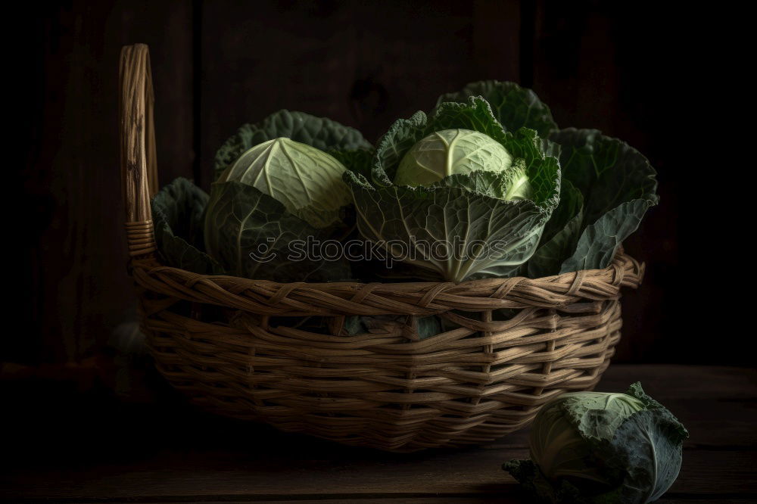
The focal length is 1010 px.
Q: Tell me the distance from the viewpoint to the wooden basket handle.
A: 90.0 cm
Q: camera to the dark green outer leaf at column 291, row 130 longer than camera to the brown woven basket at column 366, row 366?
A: yes
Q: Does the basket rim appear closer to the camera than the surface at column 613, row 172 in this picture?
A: yes
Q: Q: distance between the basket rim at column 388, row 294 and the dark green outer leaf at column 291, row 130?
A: 31.3 cm
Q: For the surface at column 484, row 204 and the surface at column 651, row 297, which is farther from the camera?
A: the surface at column 651, row 297
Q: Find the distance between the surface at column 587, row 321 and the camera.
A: 87.8 cm
